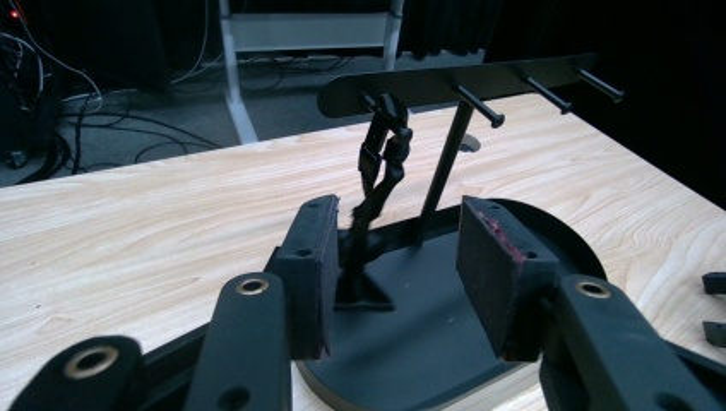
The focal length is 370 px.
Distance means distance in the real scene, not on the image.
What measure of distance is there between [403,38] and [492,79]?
2067 millimetres

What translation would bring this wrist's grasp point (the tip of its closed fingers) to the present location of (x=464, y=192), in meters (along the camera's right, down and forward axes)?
(0.112, -0.023, 0.332)

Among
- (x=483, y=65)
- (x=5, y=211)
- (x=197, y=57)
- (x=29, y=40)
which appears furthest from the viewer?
(x=197, y=57)

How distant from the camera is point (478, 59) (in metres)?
2.30

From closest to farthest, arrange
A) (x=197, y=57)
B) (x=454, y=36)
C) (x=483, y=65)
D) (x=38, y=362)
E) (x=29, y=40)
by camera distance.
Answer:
(x=483, y=65)
(x=38, y=362)
(x=29, y=40)
(x=197, y=57)
(x=454, y=36)

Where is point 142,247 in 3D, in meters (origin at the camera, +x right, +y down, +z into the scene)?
(-0.199, 0.037, 0.333)

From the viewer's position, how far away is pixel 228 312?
61 mm

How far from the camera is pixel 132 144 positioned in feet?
4.51

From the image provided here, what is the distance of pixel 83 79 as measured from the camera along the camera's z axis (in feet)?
4.98

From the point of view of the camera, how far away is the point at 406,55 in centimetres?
221.0

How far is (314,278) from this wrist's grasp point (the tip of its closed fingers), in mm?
44

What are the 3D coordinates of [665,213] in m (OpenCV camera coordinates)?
(0.379, 0.009, 0.463)

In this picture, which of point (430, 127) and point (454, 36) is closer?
point (430, 127)

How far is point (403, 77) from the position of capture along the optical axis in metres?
0.20

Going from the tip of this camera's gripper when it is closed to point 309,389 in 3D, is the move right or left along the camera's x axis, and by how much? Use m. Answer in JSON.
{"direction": "left", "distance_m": 0.049}

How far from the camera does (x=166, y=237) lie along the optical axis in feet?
1.13

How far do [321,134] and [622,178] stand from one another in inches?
16.29

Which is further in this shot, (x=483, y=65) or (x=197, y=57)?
(x=197, y=57)

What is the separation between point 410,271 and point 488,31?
2359mm

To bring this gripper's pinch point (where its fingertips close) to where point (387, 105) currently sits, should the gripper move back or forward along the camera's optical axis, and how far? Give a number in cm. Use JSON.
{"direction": "forward", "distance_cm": 7.5}

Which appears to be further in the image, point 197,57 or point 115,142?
point 197,57

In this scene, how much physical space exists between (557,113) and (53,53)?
179.5 centimetres

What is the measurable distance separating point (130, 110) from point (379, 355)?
1635 millimetres

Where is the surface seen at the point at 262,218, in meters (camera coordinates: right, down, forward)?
(-0.102, 0.013, 0.376)

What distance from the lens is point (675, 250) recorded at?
0.42 m

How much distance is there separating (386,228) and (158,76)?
133.4 centimetres

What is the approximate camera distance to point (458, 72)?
0.22 metres
